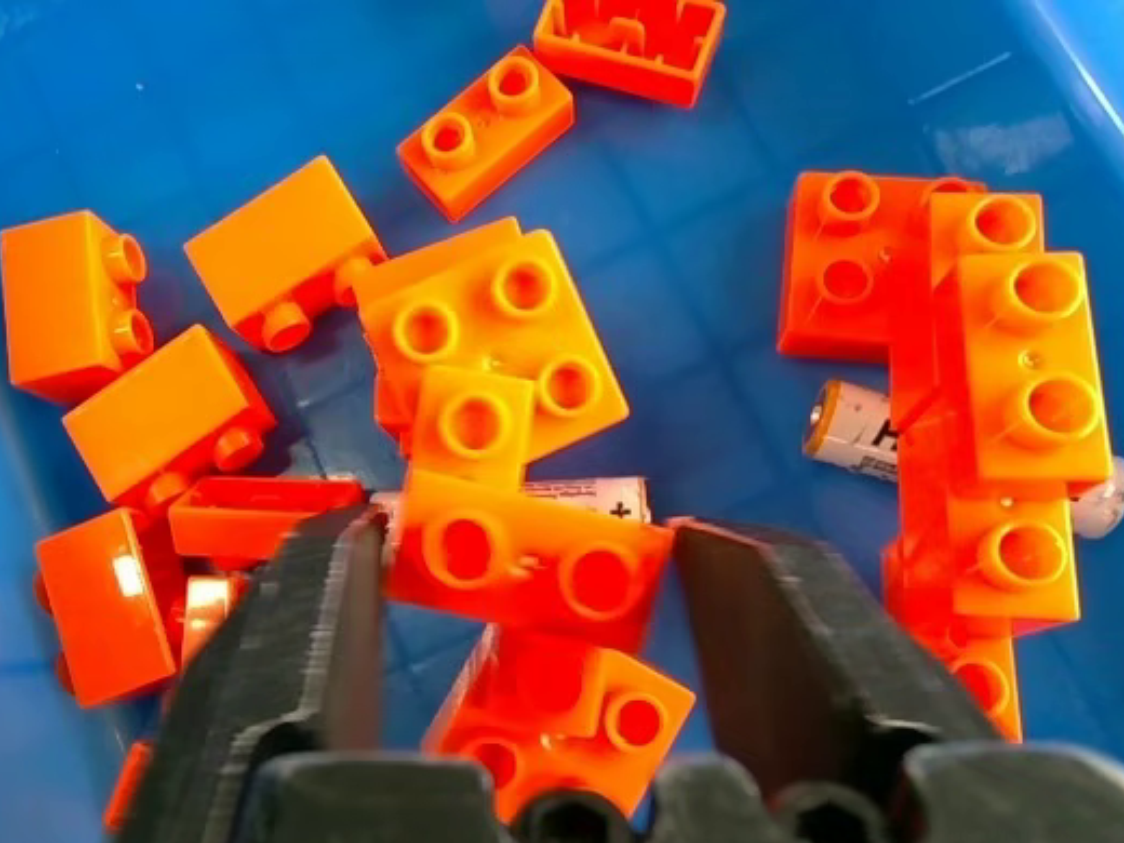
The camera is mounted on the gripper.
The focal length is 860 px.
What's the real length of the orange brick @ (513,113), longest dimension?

about 3.0 centimeters

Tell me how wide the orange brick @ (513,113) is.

about 1.6 centimeters

